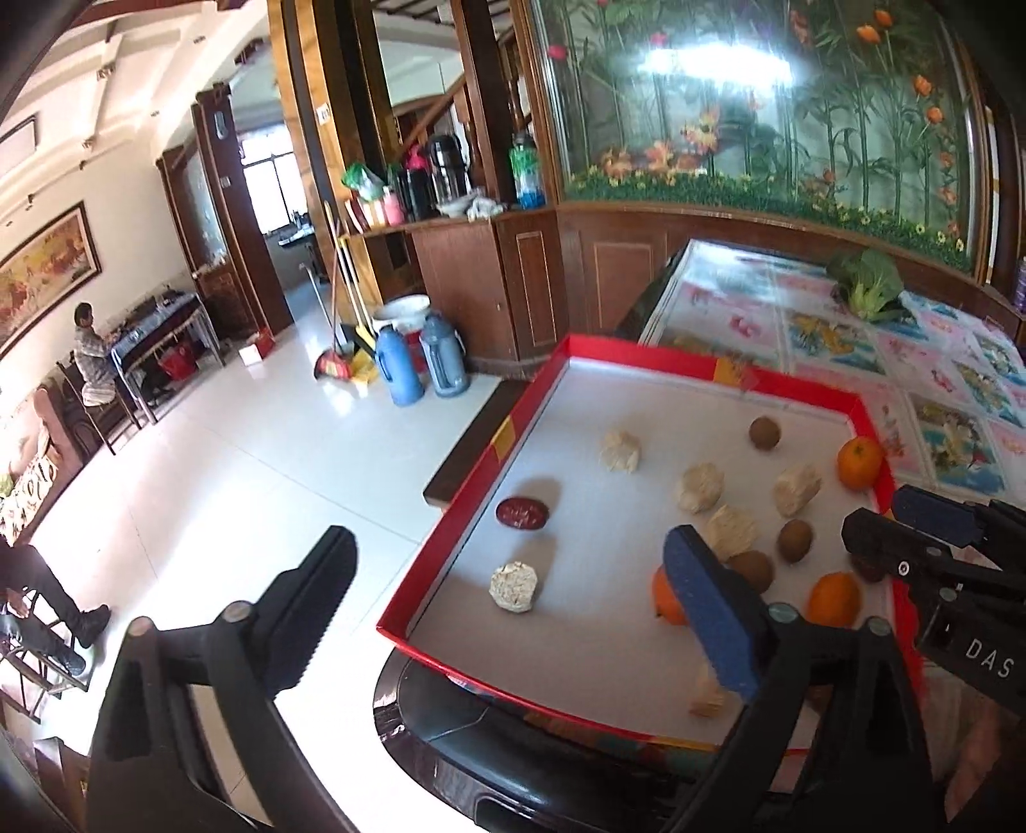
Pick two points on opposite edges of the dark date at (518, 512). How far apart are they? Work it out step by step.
True span ~ 2.8 cm
Edges: (496, 509), (548, 517)
Apparent span = sqrt((548 - 496)**2 + (517 - 509)**2) = 53 px
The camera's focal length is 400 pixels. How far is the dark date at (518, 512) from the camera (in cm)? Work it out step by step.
Depth = focal length * true span / apparent span = 400 * 2.8 / 53 = 21.1 cm
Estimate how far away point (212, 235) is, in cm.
267.2
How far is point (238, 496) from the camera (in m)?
1.407
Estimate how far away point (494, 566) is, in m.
0.194
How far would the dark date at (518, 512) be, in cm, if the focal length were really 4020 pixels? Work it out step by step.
Depth = focal length * true span / apparent span = 4020 * 2.8 / 53 = 212.4 cm
